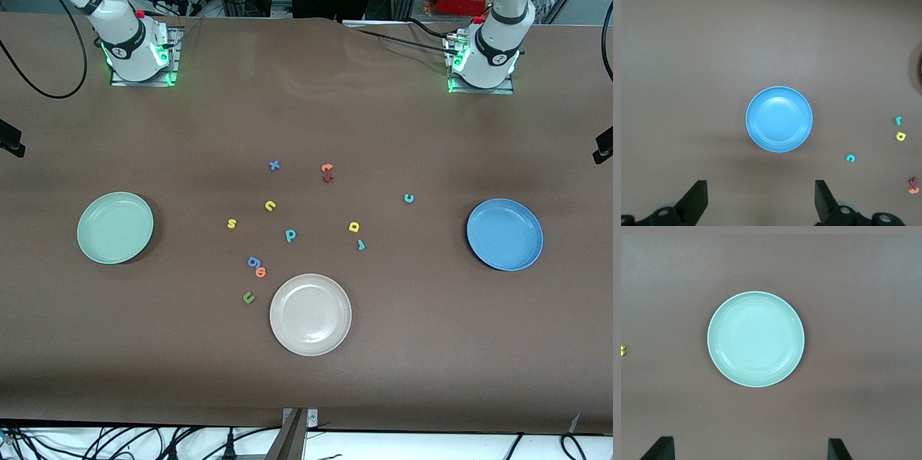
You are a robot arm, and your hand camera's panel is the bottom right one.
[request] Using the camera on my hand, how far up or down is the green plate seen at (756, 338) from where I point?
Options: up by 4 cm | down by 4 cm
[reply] up by 4 cm
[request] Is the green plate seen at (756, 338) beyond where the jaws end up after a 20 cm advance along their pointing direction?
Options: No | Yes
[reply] Yes
